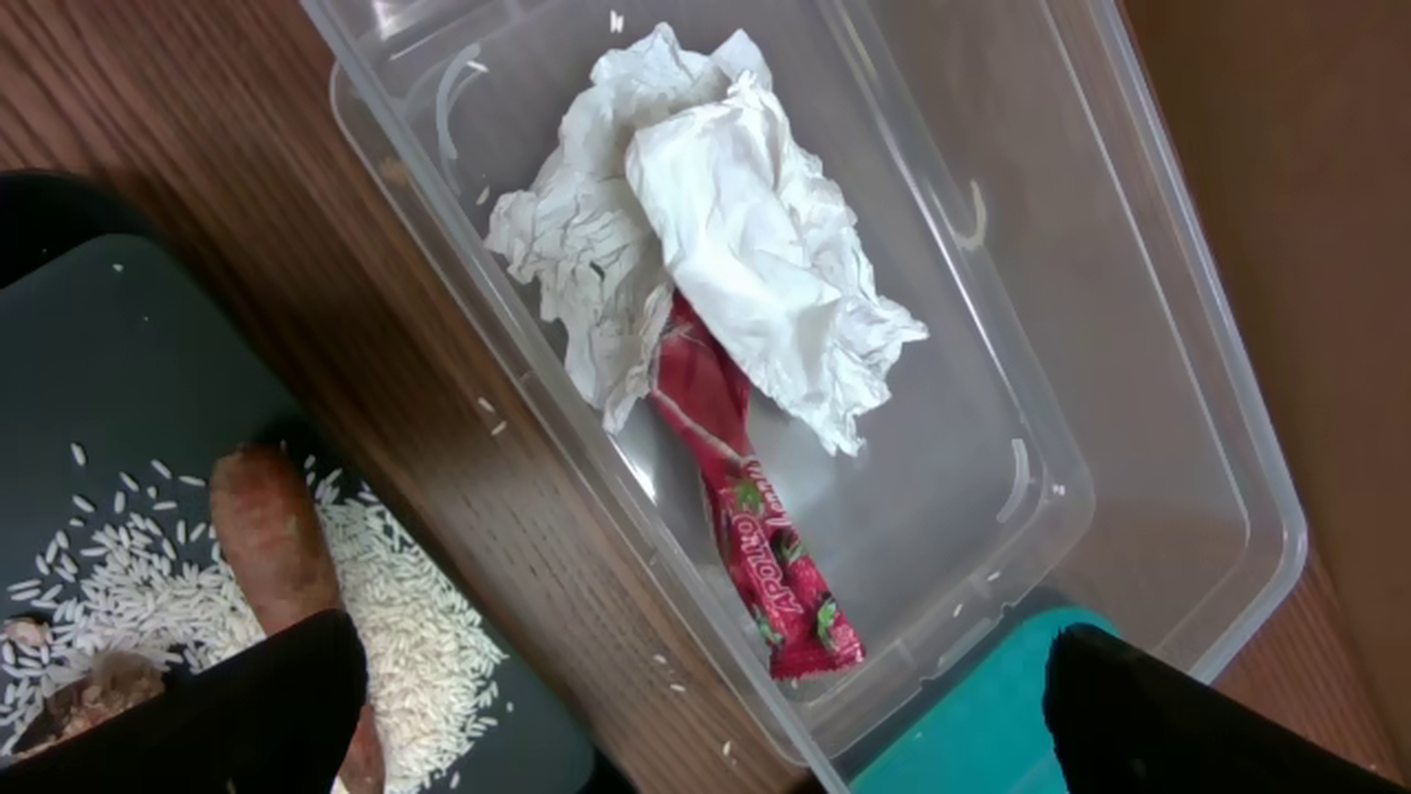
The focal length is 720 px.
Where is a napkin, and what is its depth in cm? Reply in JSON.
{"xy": [706, 265], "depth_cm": 22.8}
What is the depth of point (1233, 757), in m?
0.064
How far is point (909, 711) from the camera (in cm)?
32.1
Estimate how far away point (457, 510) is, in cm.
24.8
